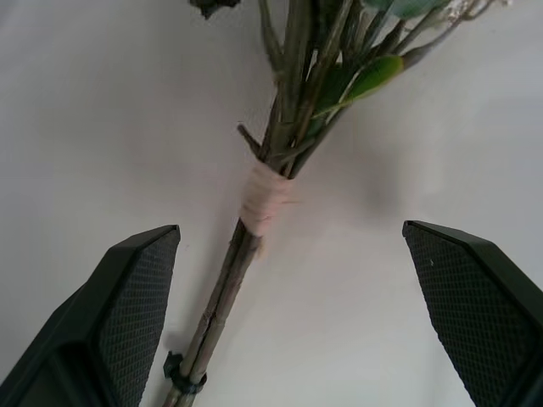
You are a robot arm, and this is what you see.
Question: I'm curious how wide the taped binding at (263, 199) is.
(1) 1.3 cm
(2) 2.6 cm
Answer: 1

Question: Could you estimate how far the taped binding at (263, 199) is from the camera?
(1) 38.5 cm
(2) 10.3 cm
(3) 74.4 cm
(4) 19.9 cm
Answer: 2

